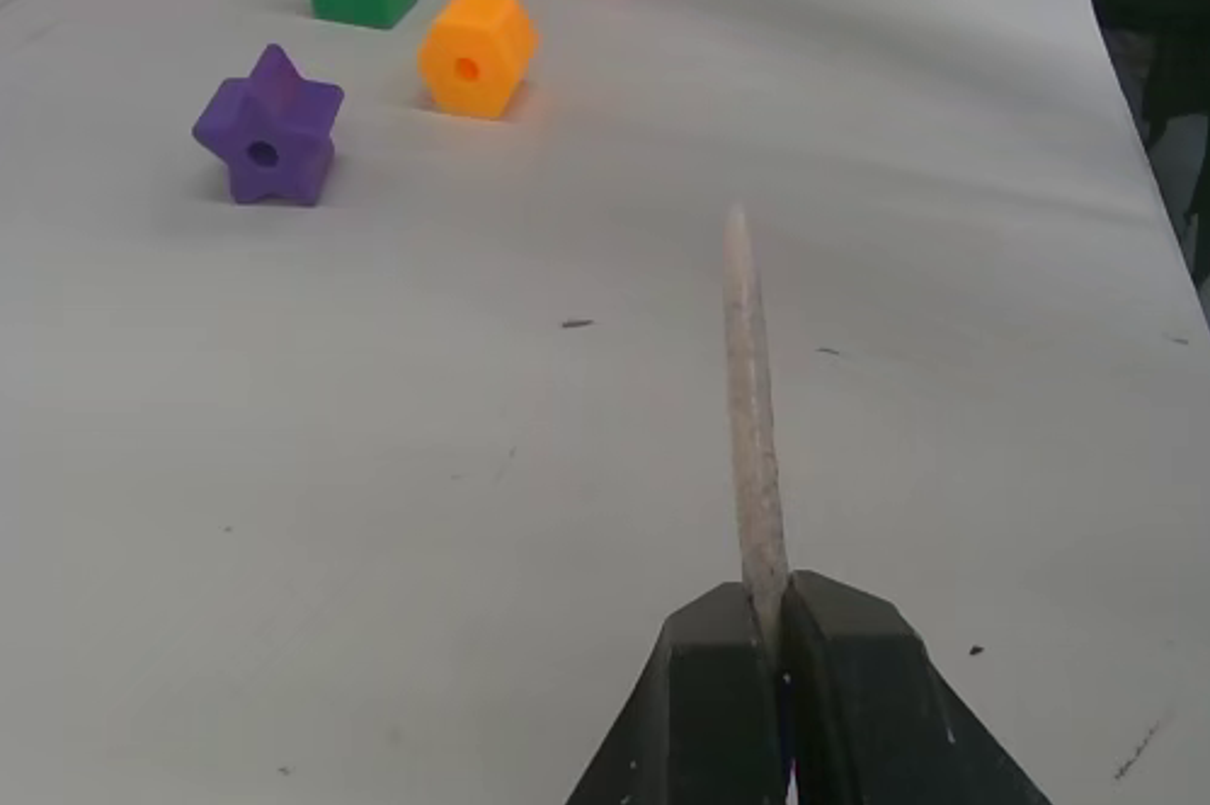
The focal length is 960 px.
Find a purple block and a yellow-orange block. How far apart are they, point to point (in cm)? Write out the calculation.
Purple block: pixel (265, 122), depth: about 23.9 cm
Yellow-orange block: pixel (481, 40), depth: about 27.7 cm
Offset across the image: about 6.1 cm
Depth offset = 27.7 - 23.9 = 3.8 cm
Distance = sqrt(offset across the image^2 + depth offset^2) = sqrt(6.1^2 + 3.8^2) = 7.2 cm
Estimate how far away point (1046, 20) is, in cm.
39.7
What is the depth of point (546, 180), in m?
0.276
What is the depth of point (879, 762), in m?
0.067
